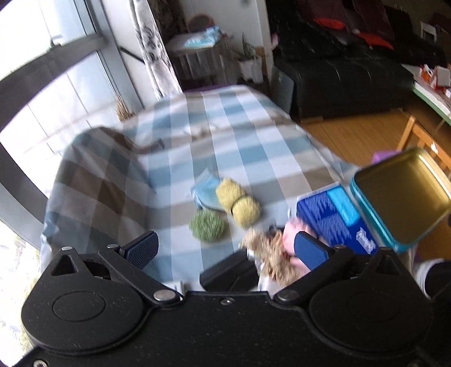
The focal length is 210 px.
1. How far is the green pompom at pixel (x=207, y=226) from the pale blue cloth at pixel (x=204, y=192)?
8.2 centimeters.
2. Ignore everything else; how wide is the green pompom?
6.3 centimeters.
3. Which is closer to where the photo was taken from, the checked bedcover or the teal tin?
The teal tin.
4. Compare the depth of the pale blue cloth and the blue tissue pack; which is closer to the camera?
The blue tissue pack.
